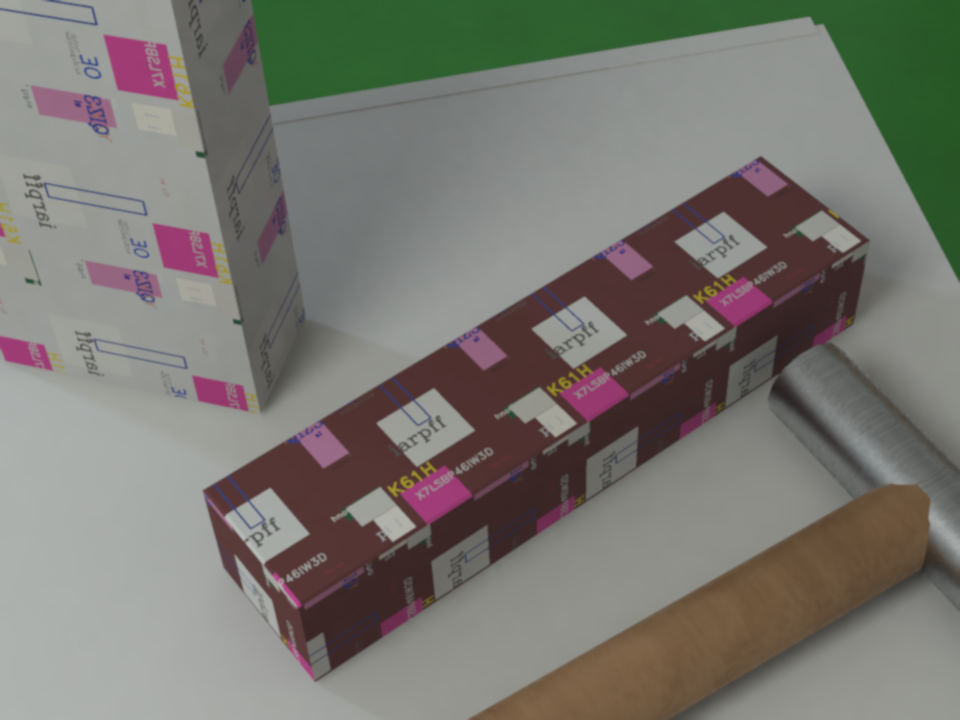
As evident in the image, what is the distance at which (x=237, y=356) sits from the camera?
1.635ft

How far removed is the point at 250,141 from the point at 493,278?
11.3 centimetres

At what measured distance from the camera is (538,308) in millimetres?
490

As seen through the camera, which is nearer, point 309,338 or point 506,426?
point 506,426

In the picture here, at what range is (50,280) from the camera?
49.6 cm

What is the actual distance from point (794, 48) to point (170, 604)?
11.85 inches

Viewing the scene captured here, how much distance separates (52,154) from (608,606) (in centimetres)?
19.2

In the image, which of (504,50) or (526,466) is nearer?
(526,466)

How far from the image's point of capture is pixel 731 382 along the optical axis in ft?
1.65

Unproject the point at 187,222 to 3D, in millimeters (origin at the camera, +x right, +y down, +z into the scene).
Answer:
(-78, -36, 458)

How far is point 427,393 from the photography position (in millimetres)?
471

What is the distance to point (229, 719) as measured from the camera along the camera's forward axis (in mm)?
454

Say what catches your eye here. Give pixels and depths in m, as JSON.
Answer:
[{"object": "box", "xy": [532, 413], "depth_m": 0.466}]

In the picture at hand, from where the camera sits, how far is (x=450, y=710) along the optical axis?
45.3 centimetres

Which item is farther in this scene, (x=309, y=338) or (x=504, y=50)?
(x=504, y=50)

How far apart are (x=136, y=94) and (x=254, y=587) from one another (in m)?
0.13

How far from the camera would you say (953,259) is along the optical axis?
3.479 feet

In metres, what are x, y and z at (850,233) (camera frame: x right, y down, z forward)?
(0.108, -0.037, 0.504)
